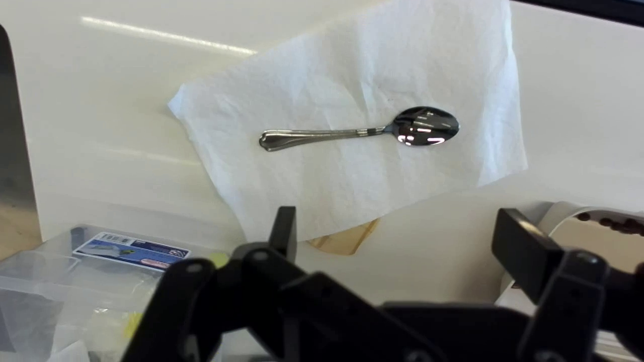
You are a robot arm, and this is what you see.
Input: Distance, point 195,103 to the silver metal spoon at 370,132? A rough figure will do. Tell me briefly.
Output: Looks like 15 cm.
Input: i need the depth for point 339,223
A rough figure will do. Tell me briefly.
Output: Around 36 cm.
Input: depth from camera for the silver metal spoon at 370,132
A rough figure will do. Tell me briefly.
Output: Maybe 32 cm.
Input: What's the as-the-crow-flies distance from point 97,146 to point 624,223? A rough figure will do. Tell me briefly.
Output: 49 cm or so.
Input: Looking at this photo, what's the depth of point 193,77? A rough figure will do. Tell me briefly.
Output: 31 cm.
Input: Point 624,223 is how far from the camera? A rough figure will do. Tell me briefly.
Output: About 34 cm from the camera.
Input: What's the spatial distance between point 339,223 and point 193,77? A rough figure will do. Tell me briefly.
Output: About 19 cm.
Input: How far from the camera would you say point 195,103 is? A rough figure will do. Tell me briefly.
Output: 32 cm, roughly.
